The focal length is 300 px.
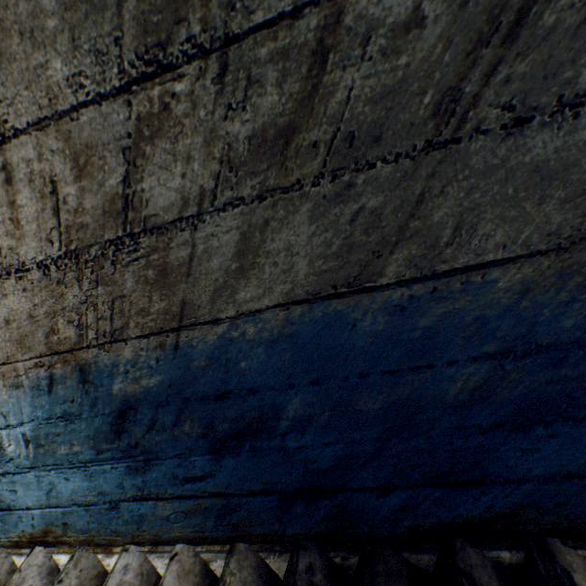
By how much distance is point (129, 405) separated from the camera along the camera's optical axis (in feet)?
3.44

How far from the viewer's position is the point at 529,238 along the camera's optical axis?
2.13ft

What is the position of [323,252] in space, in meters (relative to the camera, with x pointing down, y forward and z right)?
(-0.10, 0.72, 0.07)

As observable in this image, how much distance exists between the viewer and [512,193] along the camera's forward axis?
2.02ft

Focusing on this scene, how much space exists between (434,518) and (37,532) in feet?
6.53

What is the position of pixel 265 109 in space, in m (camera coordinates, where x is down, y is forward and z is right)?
(-0.36, 0.59, -0.05)

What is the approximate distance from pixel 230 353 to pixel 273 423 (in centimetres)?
30

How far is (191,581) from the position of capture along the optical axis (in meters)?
1.35

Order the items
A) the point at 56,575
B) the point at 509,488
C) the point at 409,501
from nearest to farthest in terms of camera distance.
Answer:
the point at 509,488
the point at 409,501
the point at 56,575

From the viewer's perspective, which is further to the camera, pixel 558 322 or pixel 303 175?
pixel 558 322

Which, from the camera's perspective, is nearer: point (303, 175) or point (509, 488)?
point (303, 175)

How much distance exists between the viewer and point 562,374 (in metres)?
0.79

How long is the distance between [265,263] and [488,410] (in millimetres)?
766

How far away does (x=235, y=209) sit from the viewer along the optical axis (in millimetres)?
696

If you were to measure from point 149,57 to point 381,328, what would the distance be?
0.76m

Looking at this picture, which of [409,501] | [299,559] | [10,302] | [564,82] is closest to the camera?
[564,82]

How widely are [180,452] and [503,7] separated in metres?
1.46

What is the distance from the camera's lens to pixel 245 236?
2.37 feet

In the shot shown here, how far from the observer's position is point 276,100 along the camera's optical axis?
0.58 m

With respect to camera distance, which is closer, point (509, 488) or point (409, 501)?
point (509, 488)

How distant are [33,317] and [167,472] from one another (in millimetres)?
761

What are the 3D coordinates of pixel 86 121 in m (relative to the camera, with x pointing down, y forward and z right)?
(-0.36, 0.64, -0.43)

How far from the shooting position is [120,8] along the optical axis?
1.71 feet
